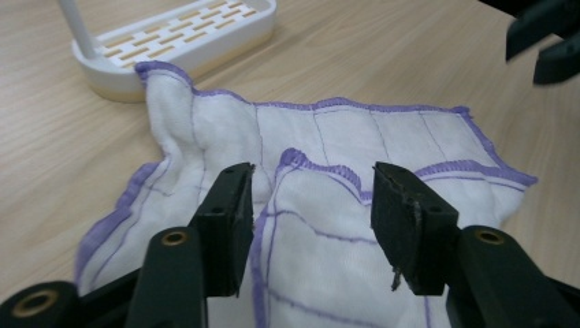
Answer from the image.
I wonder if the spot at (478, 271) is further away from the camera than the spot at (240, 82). No
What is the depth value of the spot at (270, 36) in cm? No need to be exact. ~26 centimetres
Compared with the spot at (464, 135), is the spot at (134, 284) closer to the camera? Yes
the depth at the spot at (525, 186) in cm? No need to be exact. ~21 centimetres
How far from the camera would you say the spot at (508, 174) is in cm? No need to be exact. ~21 centimetres
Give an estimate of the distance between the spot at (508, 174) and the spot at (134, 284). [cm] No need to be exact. ~24 centimetres
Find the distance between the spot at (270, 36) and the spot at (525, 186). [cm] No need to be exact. ~23 centimetres
